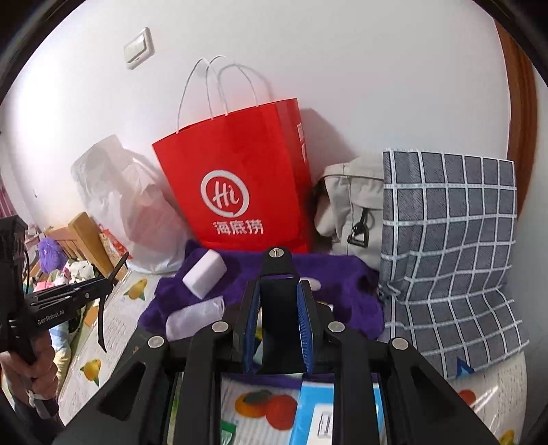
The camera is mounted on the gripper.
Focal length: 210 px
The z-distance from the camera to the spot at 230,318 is 8.2 centimetres.
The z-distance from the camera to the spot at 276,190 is 29.7 centimetres.
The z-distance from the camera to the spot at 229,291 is 36.3 centimetres.
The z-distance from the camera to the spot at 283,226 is 33.5 centimetres.
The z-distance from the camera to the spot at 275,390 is 21.7 centimetres.
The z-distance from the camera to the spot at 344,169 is 27.1 centimetres.
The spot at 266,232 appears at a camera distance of 34.9 centimetres.
